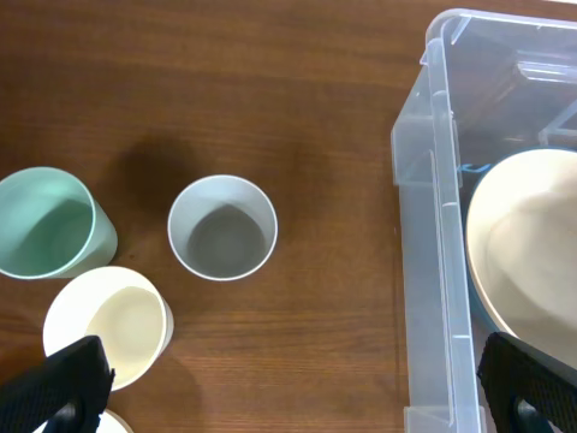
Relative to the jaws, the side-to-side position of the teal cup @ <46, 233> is 214mm left.
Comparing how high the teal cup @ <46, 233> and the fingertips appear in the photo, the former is higher.
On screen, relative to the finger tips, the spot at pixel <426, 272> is higher.
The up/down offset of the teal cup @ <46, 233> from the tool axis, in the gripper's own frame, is 85mm down.
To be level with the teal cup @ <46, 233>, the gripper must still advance 218mm.
